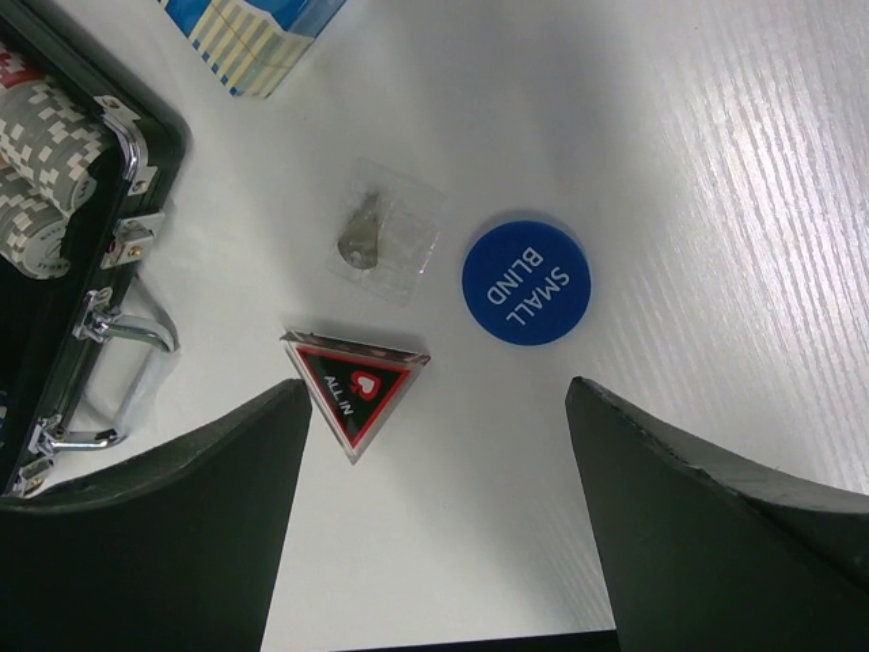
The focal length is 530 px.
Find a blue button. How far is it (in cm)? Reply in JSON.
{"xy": [526, 277], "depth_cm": 19.9}
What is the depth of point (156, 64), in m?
0.221
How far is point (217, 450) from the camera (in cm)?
9.2
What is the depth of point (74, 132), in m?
0.200
